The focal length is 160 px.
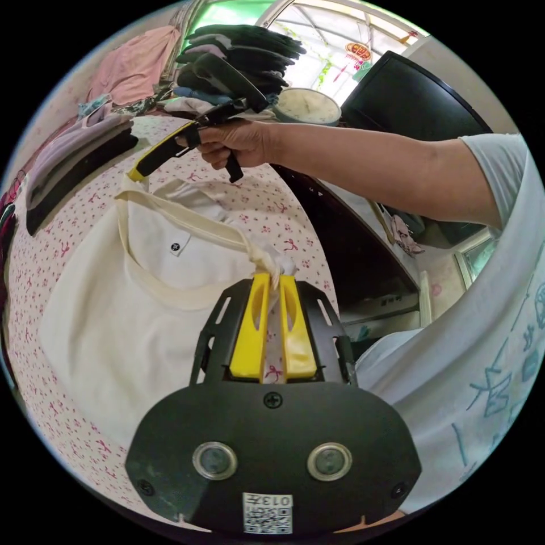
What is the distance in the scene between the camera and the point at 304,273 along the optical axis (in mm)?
249

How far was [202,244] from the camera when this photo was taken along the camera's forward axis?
19.8 centimetres

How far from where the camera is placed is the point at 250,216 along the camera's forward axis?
0.842 ft
